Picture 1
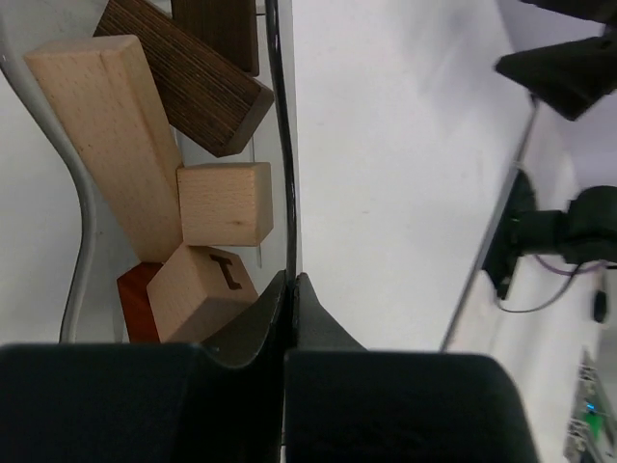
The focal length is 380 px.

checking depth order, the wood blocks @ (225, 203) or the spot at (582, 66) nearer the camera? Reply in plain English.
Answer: The wood blocks @ (225, 203) is closer.
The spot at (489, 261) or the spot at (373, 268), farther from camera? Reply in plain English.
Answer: The spot at (489, 261), it's more distant.
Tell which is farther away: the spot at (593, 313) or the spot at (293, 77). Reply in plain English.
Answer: That would be the spot at (593, 313).
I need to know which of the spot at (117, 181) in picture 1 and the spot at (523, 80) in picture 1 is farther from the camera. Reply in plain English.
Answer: I think the spot at (523, 80) in picture 1.
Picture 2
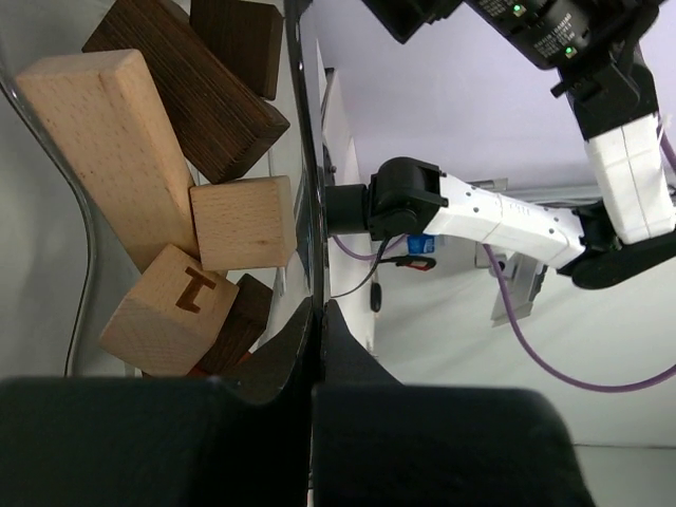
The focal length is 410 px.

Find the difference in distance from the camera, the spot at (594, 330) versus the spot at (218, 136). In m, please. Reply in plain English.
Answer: It's 0.952 m farther away.
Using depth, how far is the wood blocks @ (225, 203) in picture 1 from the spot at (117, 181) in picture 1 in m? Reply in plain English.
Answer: Approximately 0.039 m.
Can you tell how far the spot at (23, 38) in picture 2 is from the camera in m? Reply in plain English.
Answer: Roughly 0.153 m.
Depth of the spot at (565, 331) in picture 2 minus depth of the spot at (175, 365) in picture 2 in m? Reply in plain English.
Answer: Something like 0.967 m.
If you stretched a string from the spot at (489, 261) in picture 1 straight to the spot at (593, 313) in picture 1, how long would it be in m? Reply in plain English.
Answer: approx 0.571 m
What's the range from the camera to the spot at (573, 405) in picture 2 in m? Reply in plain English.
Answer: The depth is 1.464 m.
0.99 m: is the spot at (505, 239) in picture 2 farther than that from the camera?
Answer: No.
